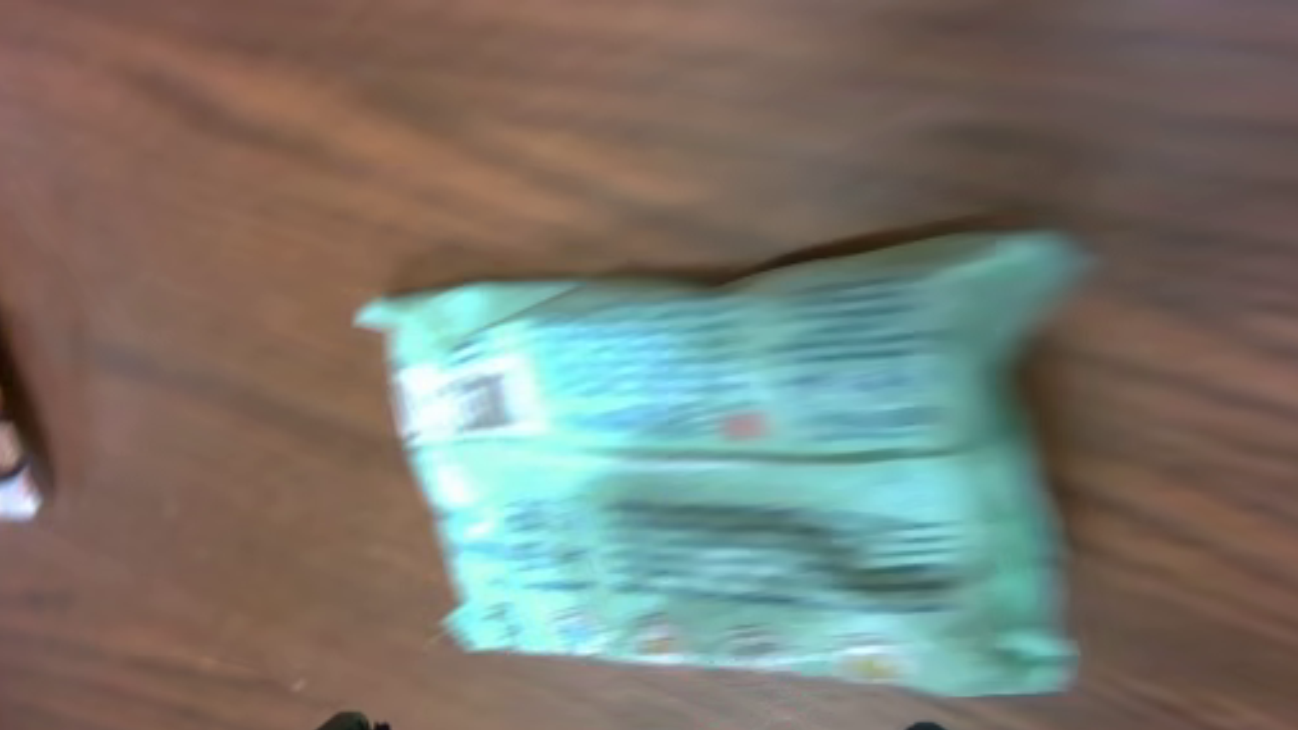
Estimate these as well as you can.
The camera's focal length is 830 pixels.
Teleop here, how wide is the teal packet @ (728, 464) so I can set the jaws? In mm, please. Somewhere near 75 millimeters.
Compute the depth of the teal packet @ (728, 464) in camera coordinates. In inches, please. Depth: 6.0 inches.
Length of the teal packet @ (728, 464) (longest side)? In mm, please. Around 122 millimeters, longest side.
